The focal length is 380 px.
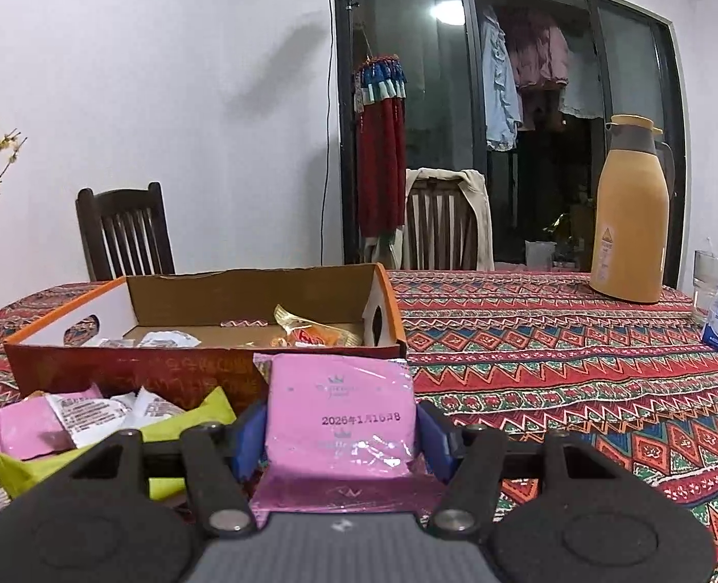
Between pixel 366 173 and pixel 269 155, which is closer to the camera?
pixel 366 173

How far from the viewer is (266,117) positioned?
183.4cm

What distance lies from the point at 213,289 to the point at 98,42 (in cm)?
100.5

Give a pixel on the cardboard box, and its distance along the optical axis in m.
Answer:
(137, 369), 0.216 m

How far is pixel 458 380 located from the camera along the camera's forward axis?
0.315 metres

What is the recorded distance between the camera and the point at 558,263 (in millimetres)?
3547

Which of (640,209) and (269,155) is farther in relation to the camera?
(269,155)

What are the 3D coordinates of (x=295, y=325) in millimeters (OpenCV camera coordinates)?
(-63, 33, 375)

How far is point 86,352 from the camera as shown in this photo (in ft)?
0.697

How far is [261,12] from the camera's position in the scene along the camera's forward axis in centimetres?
166.1

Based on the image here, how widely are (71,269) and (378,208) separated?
1168 mm

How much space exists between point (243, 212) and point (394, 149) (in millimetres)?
903

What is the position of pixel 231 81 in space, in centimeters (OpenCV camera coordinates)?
(-66.8, -114.7, 176.0)

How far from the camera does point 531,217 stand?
3511 mm

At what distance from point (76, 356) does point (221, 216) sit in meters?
1.725

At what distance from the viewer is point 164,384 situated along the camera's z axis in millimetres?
219

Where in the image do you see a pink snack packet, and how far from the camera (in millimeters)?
[340,420], 122 millimeters

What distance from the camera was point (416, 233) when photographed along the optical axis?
165.9 centimetres

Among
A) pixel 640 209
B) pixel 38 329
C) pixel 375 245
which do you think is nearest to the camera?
pixel 38 329
